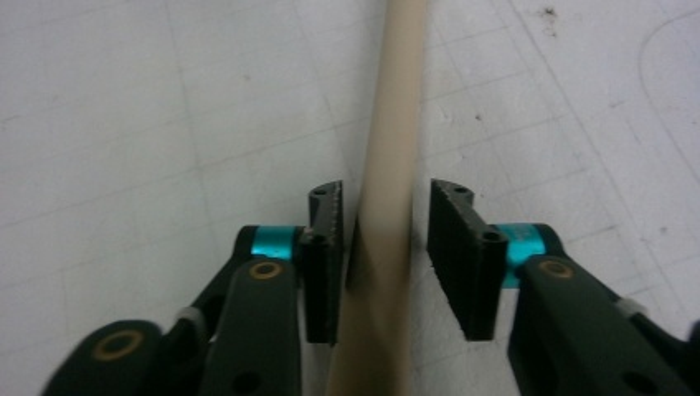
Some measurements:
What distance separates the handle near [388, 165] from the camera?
about 9.5 cm
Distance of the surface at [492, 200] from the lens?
about 11.3 cm
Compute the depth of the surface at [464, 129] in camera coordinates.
about 12.0 cm
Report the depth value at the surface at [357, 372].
about 7.8 cm
